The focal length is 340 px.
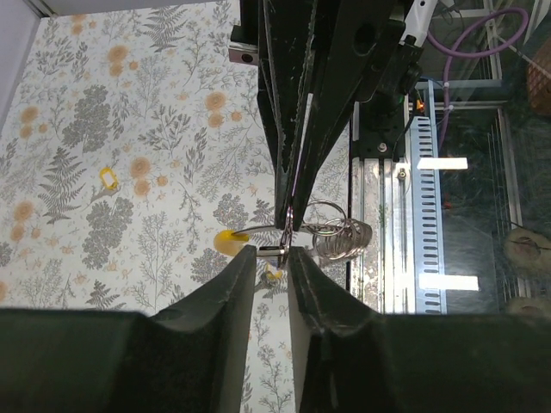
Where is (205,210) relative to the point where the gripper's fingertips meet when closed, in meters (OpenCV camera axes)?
(-0.115, -0.020, 0.403)

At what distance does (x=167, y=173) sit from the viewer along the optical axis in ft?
1.92

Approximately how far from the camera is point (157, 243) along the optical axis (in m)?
0.55

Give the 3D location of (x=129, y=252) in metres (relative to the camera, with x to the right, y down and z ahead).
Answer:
(-0.245, 0.069, 0.552)

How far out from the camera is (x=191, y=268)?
0.53m

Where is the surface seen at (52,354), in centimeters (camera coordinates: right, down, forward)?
(-2.1, 1.3, 3.1)

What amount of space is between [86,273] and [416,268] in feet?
1.71

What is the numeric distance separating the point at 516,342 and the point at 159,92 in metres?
0.70

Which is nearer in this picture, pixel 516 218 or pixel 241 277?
pixel 241 277

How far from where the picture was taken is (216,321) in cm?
6.8

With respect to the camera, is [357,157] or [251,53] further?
[357,157]

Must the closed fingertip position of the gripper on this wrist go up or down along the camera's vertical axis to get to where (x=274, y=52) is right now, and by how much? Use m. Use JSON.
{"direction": "up", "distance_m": 0.075}

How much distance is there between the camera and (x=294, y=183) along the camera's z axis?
140mm

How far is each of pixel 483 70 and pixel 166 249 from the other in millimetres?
599

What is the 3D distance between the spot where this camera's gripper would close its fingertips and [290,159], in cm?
4.3

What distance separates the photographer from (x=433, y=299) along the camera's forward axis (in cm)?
45.5

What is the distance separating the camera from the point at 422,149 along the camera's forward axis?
1.711 ft

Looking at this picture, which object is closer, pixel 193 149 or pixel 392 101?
pixel 392 101

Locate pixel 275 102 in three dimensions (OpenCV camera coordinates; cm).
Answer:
(-0.1, -4.2, 12.8)

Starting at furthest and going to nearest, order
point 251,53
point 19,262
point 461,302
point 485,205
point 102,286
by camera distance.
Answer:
point 19,262
point 102,286
point 485,205
point 461,302
point 251,53

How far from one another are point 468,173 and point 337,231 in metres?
0.41

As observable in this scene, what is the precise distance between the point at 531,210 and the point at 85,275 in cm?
69.4

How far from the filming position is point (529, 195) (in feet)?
1.55

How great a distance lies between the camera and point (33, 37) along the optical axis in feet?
2.47

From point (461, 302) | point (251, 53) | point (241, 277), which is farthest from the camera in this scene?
point (461, 302)

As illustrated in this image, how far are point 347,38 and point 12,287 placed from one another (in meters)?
0.69

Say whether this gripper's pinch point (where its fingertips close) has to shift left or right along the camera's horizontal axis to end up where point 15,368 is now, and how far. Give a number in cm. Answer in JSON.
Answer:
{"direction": "left", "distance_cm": 2.0}
